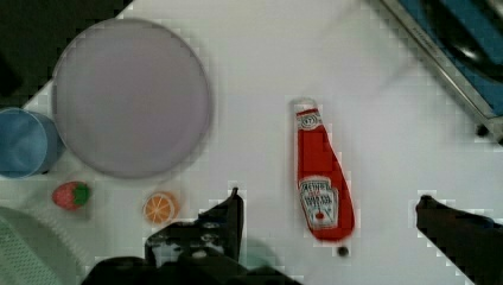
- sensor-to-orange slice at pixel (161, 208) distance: 54.9cm
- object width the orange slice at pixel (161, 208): 5.1cm
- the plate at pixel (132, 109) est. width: 22.4cm
